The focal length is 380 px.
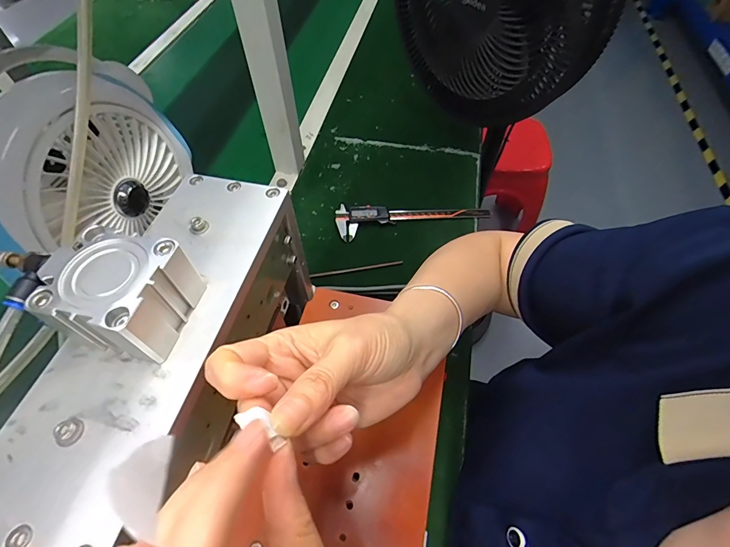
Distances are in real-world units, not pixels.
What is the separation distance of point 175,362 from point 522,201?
119.7 cm

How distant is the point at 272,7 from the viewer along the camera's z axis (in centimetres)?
44.1

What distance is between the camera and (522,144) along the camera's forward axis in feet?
4.009

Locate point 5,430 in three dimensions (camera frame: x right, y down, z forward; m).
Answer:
(-0.172, 0.075, 0.181)

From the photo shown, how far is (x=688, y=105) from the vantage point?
6.984 feet

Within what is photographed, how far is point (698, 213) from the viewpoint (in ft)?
0.819

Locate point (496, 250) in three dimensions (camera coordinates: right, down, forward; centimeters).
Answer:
(12.5, -2.2, 36.1)

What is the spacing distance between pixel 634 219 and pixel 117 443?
2.627 meters

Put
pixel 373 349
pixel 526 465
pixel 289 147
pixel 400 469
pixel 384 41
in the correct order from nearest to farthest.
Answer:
pixel 373 349 → pixel 526 465 → pixel 400 469 → pixel 289 147 → pixel 384 41

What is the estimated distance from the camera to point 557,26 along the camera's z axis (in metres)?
0.475

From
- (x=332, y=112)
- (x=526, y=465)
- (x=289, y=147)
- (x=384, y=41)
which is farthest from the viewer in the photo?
(x=332, y=112)

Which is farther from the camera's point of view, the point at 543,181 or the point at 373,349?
the point at 543,181

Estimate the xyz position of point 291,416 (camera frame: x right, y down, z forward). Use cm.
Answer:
(-2.9, 5.7, 15.1)

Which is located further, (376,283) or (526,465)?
(376,283)

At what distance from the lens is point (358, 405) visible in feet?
0.716

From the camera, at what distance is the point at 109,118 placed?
0.383 m

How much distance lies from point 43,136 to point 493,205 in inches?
61.09

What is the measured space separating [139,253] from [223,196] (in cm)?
9.1

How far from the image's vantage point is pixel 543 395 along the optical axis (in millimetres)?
274

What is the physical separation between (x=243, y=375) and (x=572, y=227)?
29.8cm

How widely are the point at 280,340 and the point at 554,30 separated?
52.8cm

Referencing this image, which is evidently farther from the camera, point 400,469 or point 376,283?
point 376,283

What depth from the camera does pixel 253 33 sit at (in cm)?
45.3
